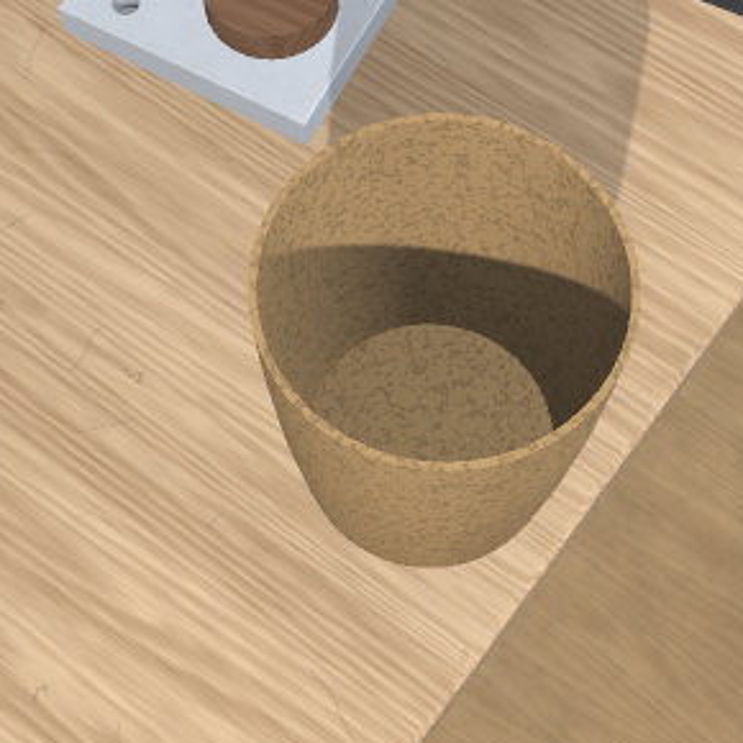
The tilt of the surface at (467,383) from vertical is 90 degrees.
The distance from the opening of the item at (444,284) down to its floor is 8.0 cm.
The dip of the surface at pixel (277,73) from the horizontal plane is 1 degree.
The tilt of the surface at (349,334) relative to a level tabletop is 83 degrees.
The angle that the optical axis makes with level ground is 68 degrees.
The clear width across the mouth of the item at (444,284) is 6.6 cm.
